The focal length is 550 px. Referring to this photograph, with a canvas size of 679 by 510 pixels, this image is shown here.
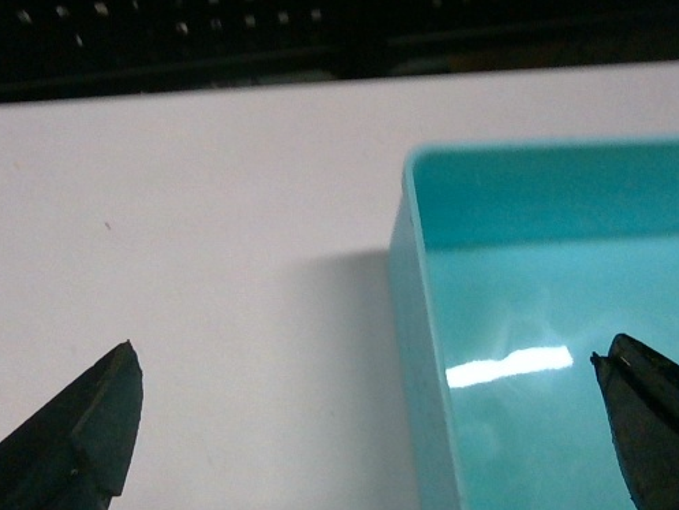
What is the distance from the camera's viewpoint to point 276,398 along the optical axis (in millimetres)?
280

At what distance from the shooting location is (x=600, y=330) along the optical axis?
0.31m

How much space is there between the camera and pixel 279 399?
28.0 cm

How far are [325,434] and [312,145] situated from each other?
7.09 inches

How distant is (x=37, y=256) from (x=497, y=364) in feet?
0.83

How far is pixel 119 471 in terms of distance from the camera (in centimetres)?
9.1

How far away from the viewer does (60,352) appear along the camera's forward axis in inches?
10.99

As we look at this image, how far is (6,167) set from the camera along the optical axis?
0.34m

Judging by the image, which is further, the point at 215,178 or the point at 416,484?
the point at 215,178

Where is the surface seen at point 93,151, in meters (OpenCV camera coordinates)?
(-0.159, -0.067, 0.352)

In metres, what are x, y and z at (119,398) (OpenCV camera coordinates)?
(-0.035, 0.023, 0.089)

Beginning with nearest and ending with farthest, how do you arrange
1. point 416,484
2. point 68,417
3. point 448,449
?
point 68,417, point 448,449, point 416,484

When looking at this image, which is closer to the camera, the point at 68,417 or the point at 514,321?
the point at 68,417

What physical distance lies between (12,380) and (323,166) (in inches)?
8.09

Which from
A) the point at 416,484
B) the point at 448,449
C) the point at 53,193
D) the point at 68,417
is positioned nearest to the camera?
the point at 68,417

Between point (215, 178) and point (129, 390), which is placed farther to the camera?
point (215, 178)

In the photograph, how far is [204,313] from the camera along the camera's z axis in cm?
29.5

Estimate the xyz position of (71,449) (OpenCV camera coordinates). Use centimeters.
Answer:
(-3.7, 2.6, 7.5)

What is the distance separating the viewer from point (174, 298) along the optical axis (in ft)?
0.97

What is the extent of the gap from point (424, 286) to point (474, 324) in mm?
106

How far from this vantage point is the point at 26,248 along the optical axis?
0.984ft

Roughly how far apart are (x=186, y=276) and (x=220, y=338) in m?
0.04

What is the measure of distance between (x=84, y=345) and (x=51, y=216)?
81 millimetres
